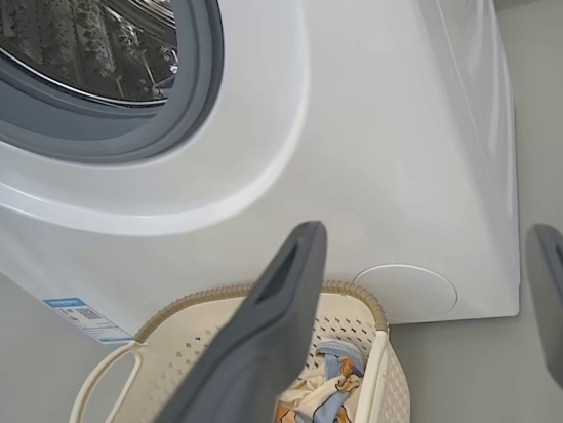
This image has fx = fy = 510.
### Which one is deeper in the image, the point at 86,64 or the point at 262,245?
point at 86,64

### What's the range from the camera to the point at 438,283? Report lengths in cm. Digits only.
48.4

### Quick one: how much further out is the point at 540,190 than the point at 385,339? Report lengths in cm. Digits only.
18.5

